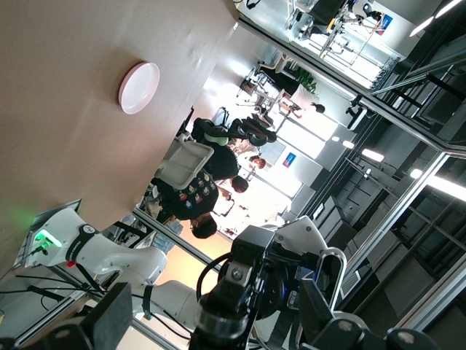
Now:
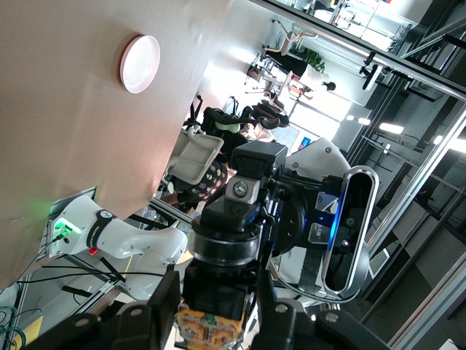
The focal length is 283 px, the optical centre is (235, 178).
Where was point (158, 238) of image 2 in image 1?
[138, 258]
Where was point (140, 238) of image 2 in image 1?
[120, 255]
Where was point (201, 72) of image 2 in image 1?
[196, 92]
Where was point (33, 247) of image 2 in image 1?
[10, 257]
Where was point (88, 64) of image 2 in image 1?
[89, 89]
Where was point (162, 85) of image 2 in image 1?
[157, 105]
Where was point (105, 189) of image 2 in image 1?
[90, 202]
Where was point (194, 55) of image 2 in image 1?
[191, 78]
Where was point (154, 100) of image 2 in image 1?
[148, 118]
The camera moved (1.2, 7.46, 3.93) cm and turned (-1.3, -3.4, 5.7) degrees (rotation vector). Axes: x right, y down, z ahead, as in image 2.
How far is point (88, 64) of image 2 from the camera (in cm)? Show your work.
In image 1: (89, 89)
Lens distortion: small
Without the rotation = (89, 89) rotated by (1.3, 3.4, -5.7) degrees = (101, 98)
Disparity in y = 98 - 64 = 34 px
Pixels from centre = 98 - 178 = -80 px
Depth = (focal length * move down - pixels from centre * move ahead) / disparity = (283 * 7.46 - (-80) * 3.93) / 34 = (2111.18 - (-314.4)) / 34 = 2425.58 / 34 = 71.3 cm
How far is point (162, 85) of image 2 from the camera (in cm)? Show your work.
In image 1: (157, 105)
Lens distortion: small
Without the rotation = (157, 105) rotated by (1.3, 3.4, -5.7) degrees = (167, 107)
Disparity in y = 107 - 85 = 22 px
Pixels from centre = 107 - 178 = -71 px
Depth = (focal length * move down - pixels from centre * move ahead) / disparity = (283 * 7.46 - (-71) * 3.93) / 22 = (2111.18 - (-279.03)) / 22 = 2390.21 / 22 = 108.6 cm
